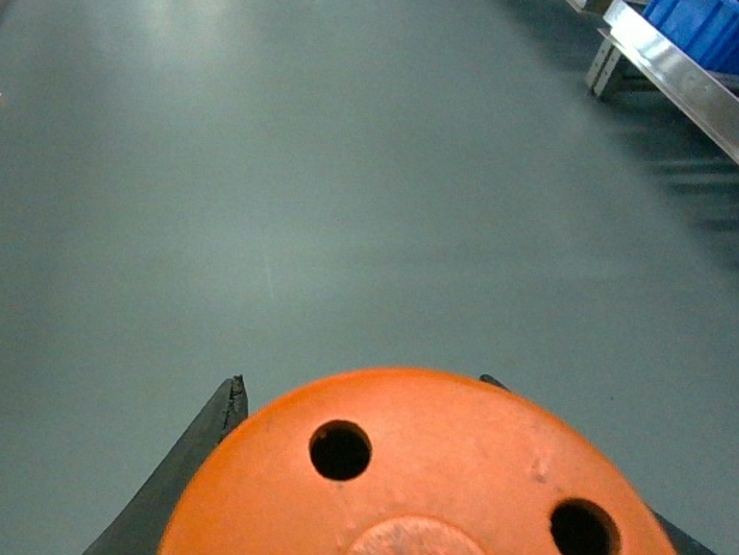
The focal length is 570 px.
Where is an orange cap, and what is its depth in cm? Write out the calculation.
Pixel: (423, 518)
Opposite edges: (181, 499), (640, 499)
Size in pixels = 640 - 181 = 459 px
Physical size ≈ 5.6 cm
Depth = focal length · physical size / size in pixels = 570 · 5.6 / 459 = 7.0 cm
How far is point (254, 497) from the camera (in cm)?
6.9
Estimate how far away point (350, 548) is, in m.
0.06
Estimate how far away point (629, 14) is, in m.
1.72
